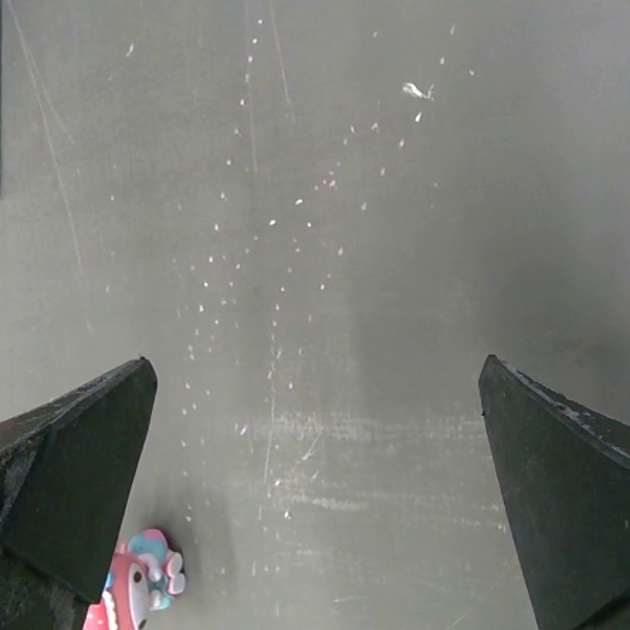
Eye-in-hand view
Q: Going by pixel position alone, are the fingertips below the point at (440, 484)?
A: nope
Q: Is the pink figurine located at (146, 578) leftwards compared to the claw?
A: yep
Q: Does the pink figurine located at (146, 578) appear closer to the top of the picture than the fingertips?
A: nope
